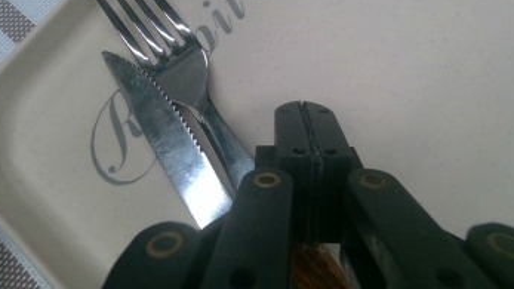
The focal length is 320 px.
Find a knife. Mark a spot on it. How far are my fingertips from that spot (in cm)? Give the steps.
Where the fingertips would meet: pixel (296, 132), depth ≈ 11.4 cm
Knife: pixel (184, 160), depth ≈ 11.5 cm
Forward = object depth - fingertip depth = 11.5 - 11.4 = 0.1 cm
Right of the fingertips ≈ -4.0 cm
Down from the fingertips ≈ 1.0 cm
Distance = sqrt(forward^2 + right^2 + down^2) = sqrt(0.1^2 + (-4.0)^2 + 1.0^2) = 4.1 cm
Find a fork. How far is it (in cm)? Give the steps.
Location: (179, 71)
Edge pixels: (156, 81), (201, 46)
Size in the image = sqrt((201 - 156)^2 + (81 - 46)^2) = 57 px
Actual size ≈ 2.2 cm
Distance = focal length * actual size / size in the image = 320 * 2.2 / 57 = 12.4 cm
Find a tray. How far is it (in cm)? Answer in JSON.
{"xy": [411, 30], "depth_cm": 12.1}
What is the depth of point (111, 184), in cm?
11.9
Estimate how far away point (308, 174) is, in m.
0.078
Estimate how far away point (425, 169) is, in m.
0.110
